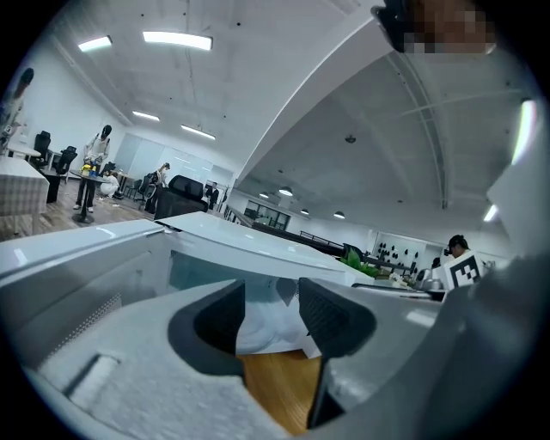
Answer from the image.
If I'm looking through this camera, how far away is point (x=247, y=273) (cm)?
Roughly 44.2 centimeters.
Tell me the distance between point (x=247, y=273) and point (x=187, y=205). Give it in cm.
Estimated: 104.3 centimeters.
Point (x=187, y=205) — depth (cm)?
Somewhere near 110.8 centimeters.
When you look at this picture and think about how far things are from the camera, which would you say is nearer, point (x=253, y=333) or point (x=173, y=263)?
Should be point (x=173, y=263).
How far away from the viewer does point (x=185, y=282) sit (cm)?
Roughly 29.9 centimeters.
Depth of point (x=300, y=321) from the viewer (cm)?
That's 25.3 centimeters.
